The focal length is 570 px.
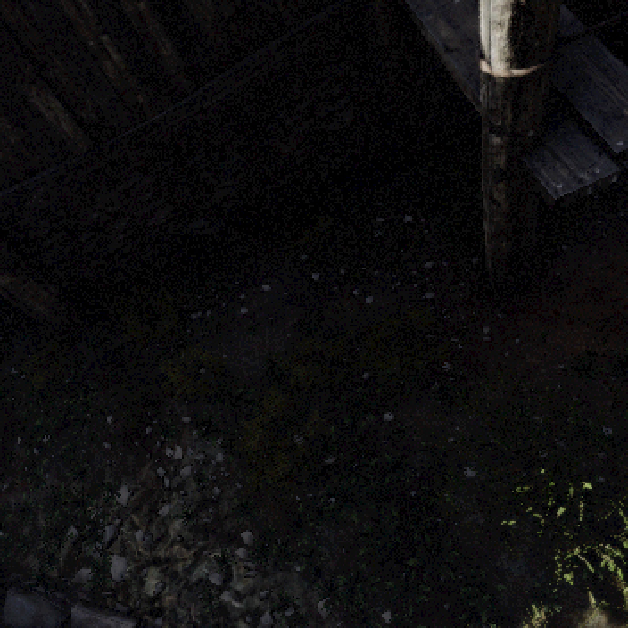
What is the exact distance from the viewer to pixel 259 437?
6.20 meters

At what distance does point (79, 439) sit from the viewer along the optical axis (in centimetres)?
678

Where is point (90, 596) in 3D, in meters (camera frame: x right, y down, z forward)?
(-2.37, 2.91, 5.99)

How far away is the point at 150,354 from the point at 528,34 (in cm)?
545

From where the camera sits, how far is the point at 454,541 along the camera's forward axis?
5660 millimetres

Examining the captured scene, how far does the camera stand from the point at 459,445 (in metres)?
5.81

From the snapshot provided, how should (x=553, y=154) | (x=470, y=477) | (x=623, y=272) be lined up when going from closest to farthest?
(x=553, y=154) → (x=470, y=477) → (x=623, y=272)

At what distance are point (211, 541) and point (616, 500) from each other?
365 cm

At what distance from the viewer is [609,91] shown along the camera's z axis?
4399 mm

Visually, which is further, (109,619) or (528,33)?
(109,619)

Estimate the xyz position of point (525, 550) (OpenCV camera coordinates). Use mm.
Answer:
(1759, 2002, 5540)

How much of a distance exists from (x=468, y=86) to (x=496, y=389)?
2.97 metres

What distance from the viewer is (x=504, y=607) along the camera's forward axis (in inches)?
213

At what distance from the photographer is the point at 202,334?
23.1 feet

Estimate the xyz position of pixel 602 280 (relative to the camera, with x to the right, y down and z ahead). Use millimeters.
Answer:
(2869, -387, 6342)

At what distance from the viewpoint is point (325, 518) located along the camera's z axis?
19.2ft

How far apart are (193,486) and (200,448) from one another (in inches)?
15.5

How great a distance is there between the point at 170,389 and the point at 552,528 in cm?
400

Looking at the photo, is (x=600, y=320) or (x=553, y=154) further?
(x=600, y=320)

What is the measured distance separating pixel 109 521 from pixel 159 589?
3.18ft

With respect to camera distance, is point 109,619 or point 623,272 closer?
point 109,619

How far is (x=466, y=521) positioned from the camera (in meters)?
5.71

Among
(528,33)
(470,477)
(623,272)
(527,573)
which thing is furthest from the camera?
(623,272)
